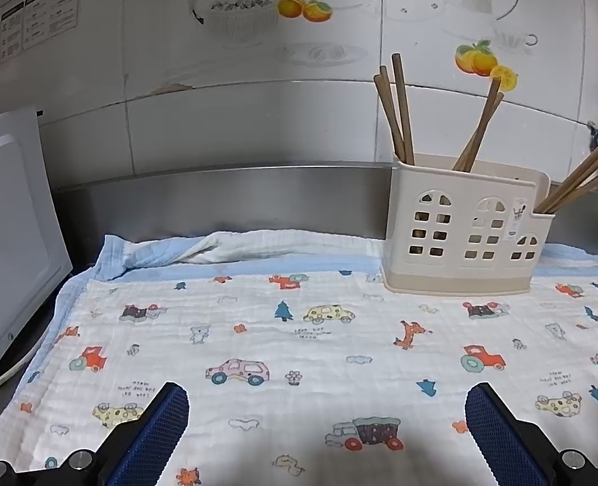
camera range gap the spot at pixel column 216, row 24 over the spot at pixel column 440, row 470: 0.18 m
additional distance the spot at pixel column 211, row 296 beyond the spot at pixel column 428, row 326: 0.05 m
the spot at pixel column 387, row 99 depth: 0.27 m
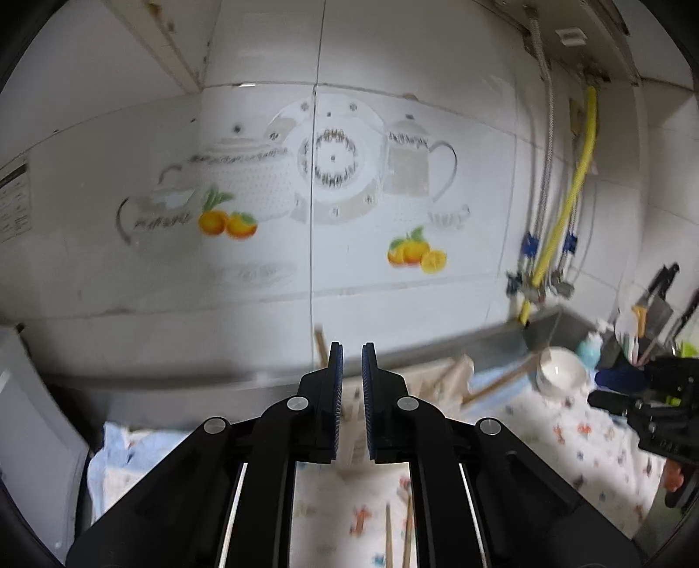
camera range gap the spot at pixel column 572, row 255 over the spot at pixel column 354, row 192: 0.22 m
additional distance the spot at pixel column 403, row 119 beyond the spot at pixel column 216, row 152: 0.05 m
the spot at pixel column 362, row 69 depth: 0.24 m
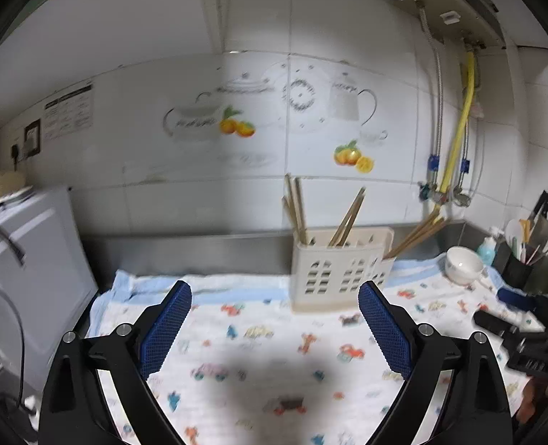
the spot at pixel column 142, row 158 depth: 0.36 m
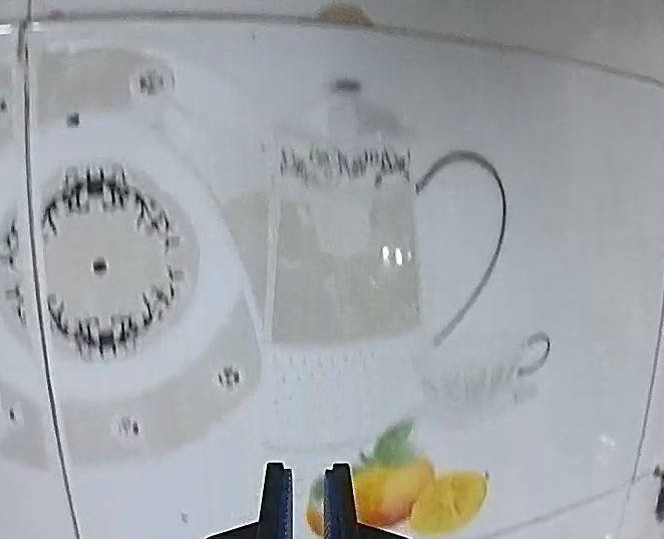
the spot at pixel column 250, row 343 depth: 0.23 m
